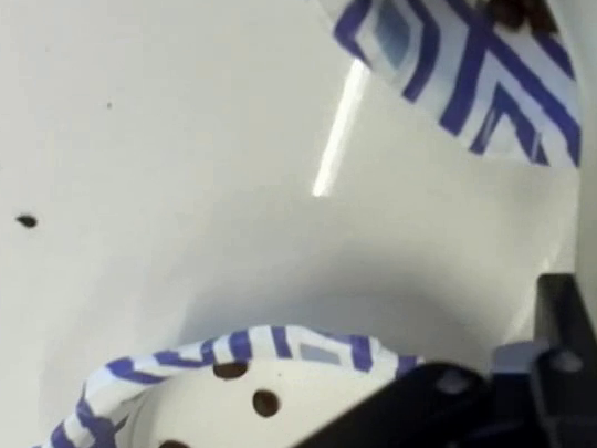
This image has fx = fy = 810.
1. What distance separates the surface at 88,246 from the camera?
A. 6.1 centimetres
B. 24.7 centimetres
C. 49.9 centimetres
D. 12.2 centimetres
B. 24.7 centimetres
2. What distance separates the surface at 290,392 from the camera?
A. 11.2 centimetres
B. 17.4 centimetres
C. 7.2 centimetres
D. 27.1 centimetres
D. 27.1 centimetres
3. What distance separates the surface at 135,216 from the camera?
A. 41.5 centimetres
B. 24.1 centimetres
B. 24.1 centimetres
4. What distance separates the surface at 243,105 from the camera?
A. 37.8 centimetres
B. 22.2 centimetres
B. 22.2 centimetres
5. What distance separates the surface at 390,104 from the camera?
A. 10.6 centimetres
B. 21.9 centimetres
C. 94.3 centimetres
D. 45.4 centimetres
B. 21.9 centimetres
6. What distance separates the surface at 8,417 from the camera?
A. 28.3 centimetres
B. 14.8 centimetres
A. 28.3 centimetres
